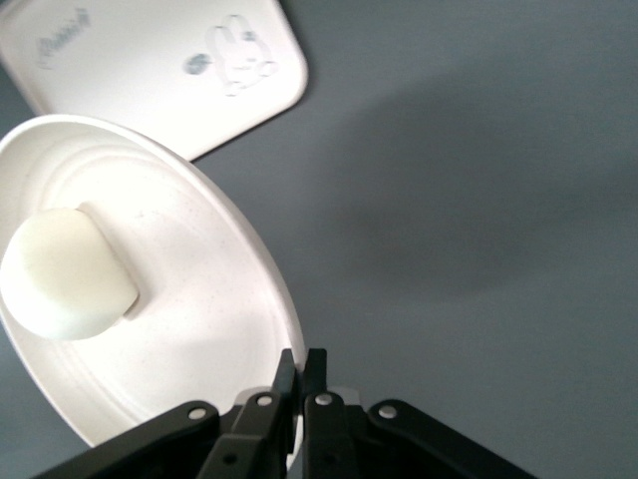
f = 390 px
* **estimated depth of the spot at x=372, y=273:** 17.1 inches.
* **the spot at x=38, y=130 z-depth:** 5.8 inches.
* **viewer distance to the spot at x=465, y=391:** 18.5 inches.
